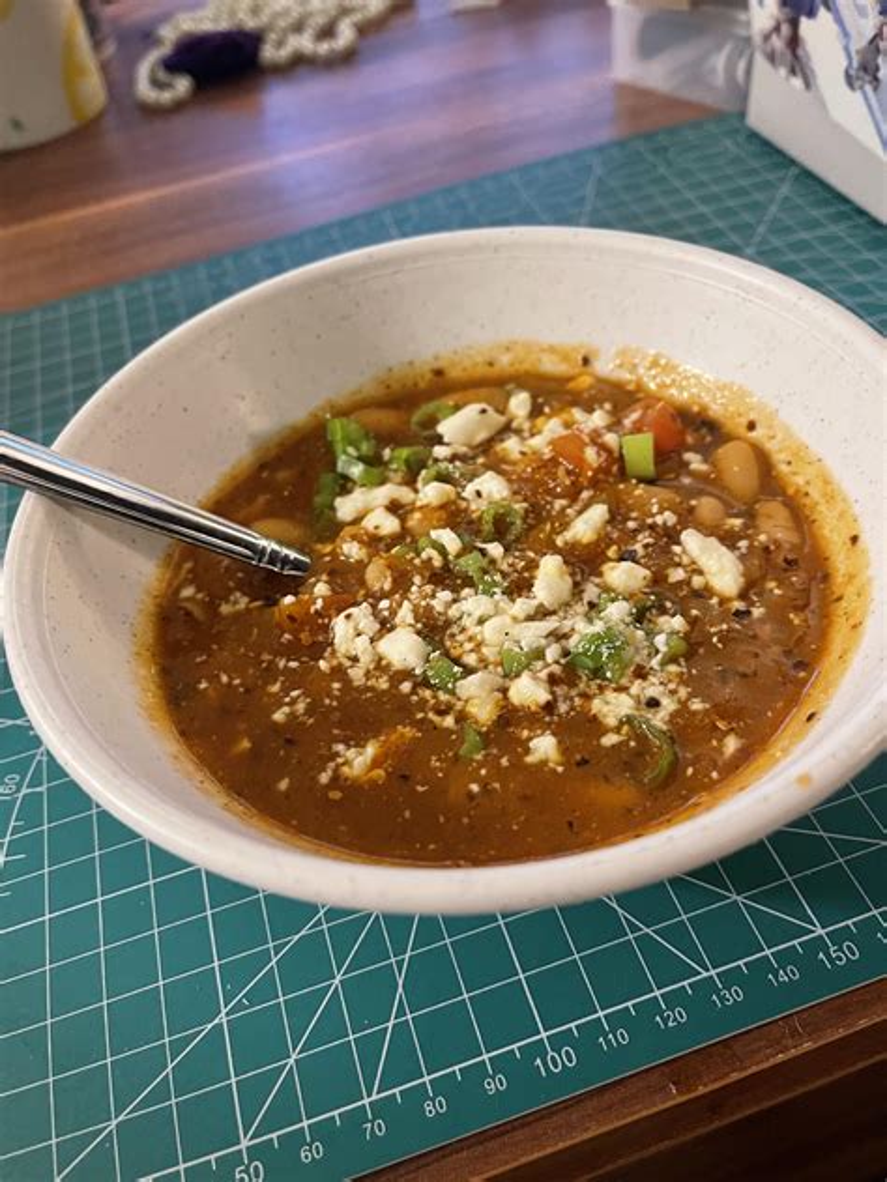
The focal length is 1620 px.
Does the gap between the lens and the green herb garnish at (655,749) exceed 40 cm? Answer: no
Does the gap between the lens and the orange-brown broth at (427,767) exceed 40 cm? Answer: no
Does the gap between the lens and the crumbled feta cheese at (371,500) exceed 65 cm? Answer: no
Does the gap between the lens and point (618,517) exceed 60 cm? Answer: no
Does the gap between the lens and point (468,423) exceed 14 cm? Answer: yes
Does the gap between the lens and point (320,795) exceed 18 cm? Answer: yes
